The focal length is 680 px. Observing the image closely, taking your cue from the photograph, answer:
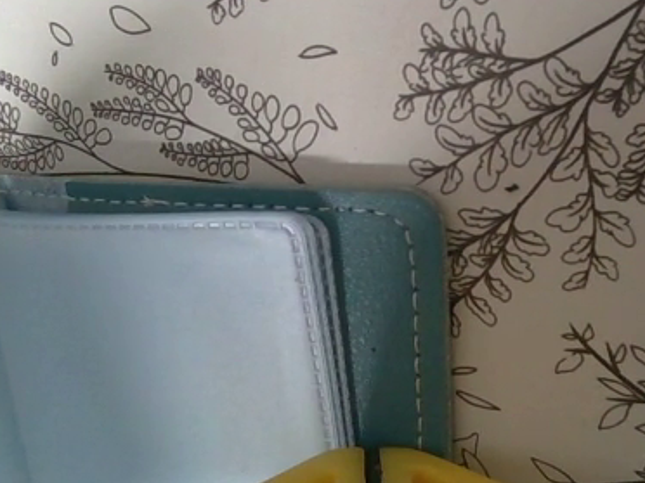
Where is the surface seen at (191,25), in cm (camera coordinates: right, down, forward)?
(-1.7, -2.9, 9.0)

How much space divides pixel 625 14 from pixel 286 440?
70 millimetres

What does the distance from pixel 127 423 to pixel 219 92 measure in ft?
0.17

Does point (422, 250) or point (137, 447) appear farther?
point (137, 447)

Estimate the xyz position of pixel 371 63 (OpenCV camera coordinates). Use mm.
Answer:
(6, -21, 80)

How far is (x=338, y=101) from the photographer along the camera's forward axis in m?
0.08

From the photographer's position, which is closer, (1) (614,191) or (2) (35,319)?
(1) (614,191)

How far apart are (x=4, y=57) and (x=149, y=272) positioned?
4.3 centimetres

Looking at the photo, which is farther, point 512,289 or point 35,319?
point 35,319

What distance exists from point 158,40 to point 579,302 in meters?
0.07

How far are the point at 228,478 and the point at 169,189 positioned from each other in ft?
0.14

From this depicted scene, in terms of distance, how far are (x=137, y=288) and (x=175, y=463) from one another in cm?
2.9

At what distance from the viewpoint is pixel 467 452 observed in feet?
0.30

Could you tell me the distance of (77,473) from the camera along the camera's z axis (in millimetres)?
114

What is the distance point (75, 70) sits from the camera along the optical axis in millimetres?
102

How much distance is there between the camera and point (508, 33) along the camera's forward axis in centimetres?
7.2

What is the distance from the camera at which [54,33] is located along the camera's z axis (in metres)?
0.10

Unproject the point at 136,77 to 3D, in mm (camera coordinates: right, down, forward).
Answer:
(-26, -23, 97)

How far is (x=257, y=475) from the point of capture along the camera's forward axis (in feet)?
0.33

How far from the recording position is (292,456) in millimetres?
98

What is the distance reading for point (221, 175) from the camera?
0.313 feet
